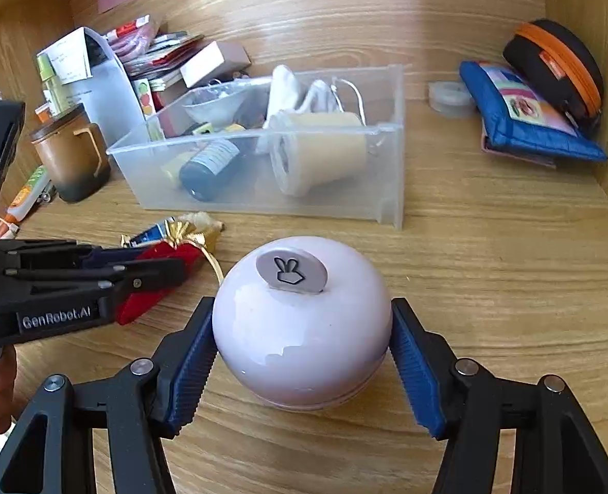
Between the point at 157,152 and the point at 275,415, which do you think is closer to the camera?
the point at 275,415

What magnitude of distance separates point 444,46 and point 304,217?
30.9cm

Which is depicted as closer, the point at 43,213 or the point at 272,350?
the point at 272,350

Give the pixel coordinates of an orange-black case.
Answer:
(559,64)

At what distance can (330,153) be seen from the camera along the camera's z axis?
0.19 metres

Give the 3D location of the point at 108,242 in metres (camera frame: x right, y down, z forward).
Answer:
(-0.188, -0.002, 0.267)

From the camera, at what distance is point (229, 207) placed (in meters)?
0.26

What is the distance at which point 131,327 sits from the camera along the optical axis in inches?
7.42

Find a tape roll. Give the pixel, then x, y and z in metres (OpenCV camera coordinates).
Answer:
(449, 96), at (0.177, -0.179, 0.325)

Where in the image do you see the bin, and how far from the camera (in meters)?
(389,162), 0.182 meters

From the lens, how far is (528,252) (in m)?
0.18

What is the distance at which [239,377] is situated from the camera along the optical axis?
9.4 cm

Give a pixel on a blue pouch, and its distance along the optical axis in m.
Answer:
[528, 116], 0.204 m

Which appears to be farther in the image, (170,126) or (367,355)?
(170,126)

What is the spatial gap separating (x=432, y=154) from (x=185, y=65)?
13.36 inches

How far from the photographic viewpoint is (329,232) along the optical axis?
0.744 ft

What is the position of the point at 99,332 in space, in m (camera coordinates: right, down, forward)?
(-0.145, 0.063, 0.187)

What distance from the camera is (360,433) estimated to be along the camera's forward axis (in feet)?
0.41

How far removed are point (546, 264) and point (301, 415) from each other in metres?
0.18

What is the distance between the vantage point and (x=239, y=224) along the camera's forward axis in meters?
0.25

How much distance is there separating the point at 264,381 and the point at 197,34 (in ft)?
1.63
